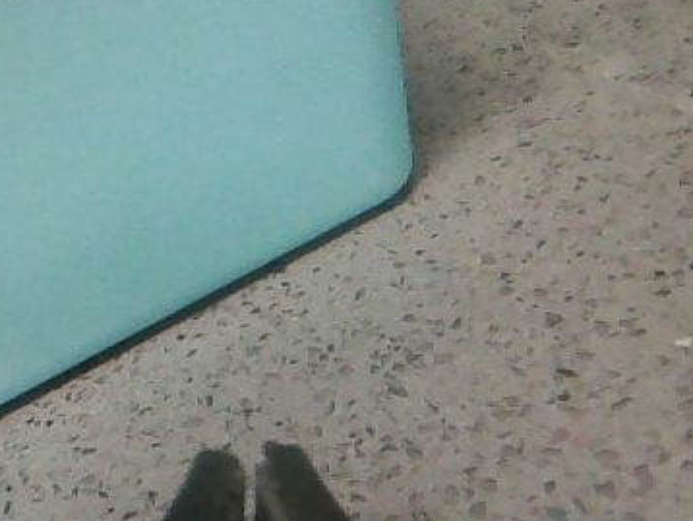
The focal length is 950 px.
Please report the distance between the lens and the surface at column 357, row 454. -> 165 mm.
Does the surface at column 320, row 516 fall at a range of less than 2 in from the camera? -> No.
